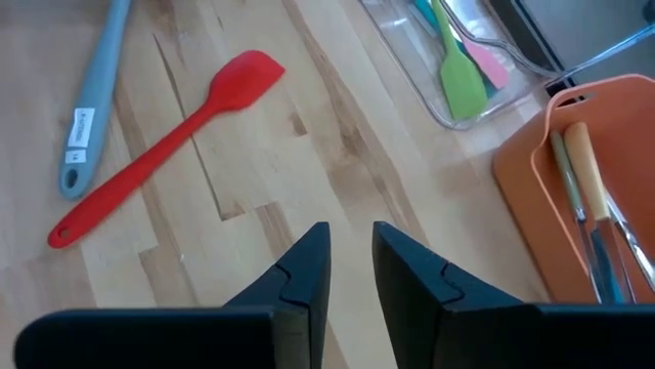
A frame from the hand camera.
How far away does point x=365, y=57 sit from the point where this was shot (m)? Point x=365, y=57 sits about 0.315 meters away.
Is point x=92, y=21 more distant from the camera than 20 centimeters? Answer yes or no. yes
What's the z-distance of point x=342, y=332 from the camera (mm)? That's 233 millimeters.
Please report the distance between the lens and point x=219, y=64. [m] Estimated at 0.277 meters.
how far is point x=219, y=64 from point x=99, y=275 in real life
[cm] ~18.0 centimeters
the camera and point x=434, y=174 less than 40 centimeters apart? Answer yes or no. yes
